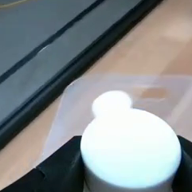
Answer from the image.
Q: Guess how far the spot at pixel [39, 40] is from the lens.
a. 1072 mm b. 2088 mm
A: b
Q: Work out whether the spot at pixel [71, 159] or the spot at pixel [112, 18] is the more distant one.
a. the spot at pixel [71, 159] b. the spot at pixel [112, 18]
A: b
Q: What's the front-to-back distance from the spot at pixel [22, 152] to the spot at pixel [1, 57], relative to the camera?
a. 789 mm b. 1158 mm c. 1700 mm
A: c
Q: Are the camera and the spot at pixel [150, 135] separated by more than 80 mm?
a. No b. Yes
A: b
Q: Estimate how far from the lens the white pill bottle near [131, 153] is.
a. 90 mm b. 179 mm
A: a
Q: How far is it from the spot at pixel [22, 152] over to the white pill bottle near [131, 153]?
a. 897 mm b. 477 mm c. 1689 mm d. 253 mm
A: d
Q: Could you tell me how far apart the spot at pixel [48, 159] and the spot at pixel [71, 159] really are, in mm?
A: 7 mm.
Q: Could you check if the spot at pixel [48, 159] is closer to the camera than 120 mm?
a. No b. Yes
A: b
